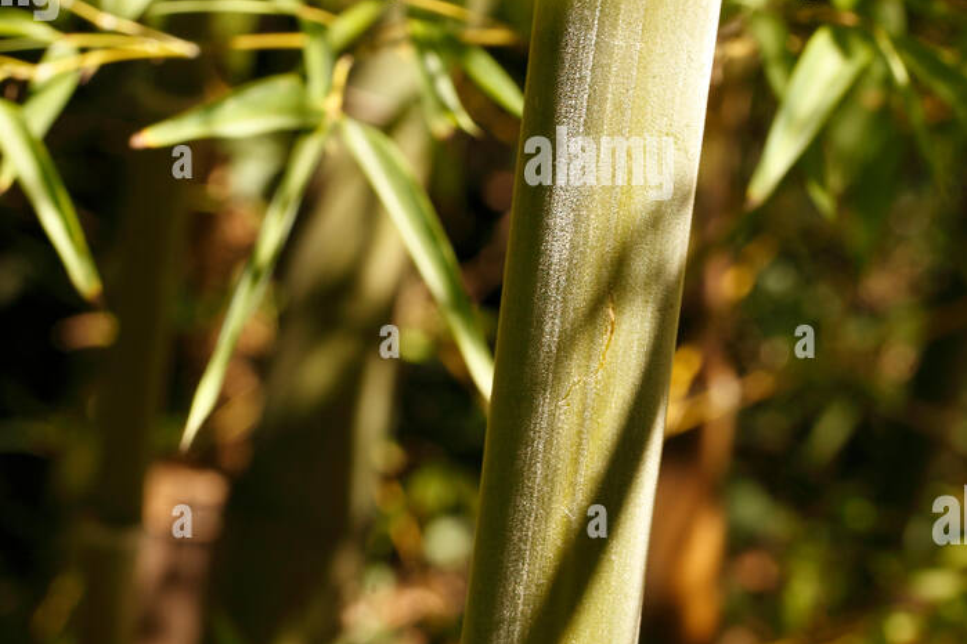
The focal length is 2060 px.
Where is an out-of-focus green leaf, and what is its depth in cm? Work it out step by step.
Position in the image: (255, 272)
Opposite edges: (181, 445), (324, 127)
Size in pixels = √((324 - 181)² + (445 - 127)²) = 349 px
Real size ≈ 10.1 cm
Depth = focal length · real size / size in pixels = 2060 · 10.1 / 349 = 59.6 cm
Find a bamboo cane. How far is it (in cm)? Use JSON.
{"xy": [590, 268], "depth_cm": 48.6}
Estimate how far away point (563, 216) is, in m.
0.48
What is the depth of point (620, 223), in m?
0.48
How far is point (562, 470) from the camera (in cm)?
49.5
